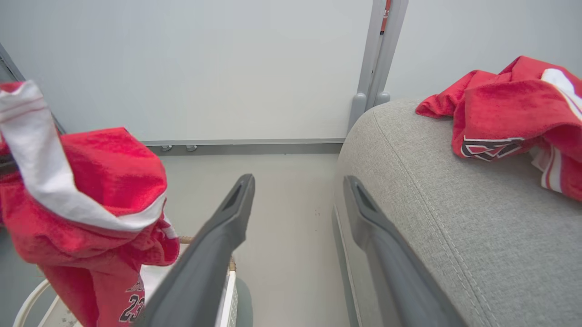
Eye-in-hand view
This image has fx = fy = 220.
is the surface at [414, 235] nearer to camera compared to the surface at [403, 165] Yes
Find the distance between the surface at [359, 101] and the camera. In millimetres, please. 641 mm
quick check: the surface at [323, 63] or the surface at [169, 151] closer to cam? The surface at [323, 63]
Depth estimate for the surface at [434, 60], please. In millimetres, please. 582 mm
